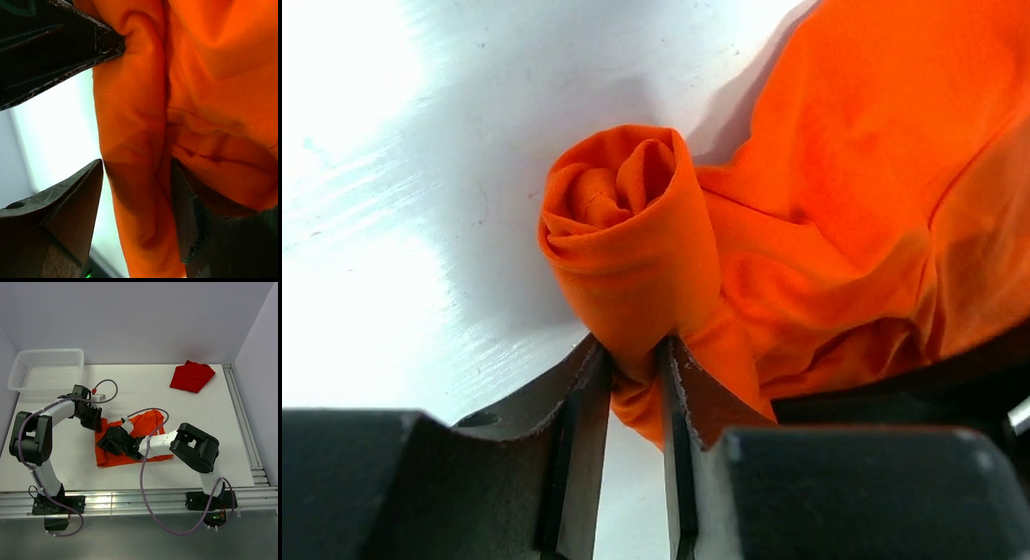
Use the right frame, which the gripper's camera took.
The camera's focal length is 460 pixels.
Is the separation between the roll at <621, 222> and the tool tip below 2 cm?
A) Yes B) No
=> B)
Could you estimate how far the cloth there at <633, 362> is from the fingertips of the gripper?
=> 1.4 cm.
